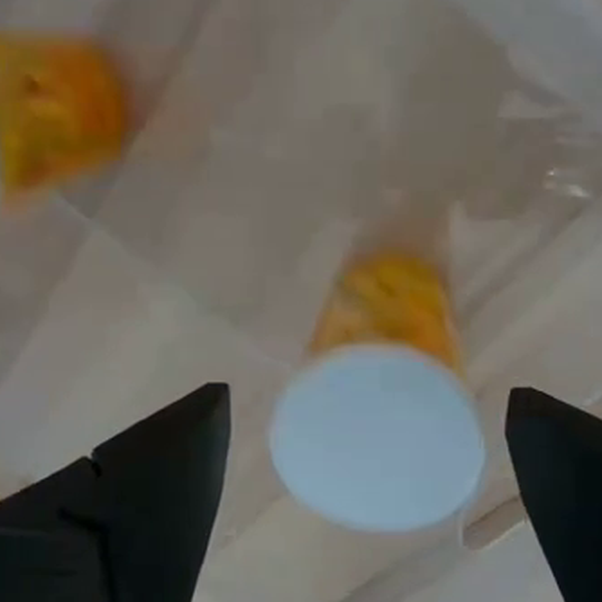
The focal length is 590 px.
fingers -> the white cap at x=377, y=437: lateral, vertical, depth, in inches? left 0.0 inches, then down 0.1 inches, then back 0.1 inches
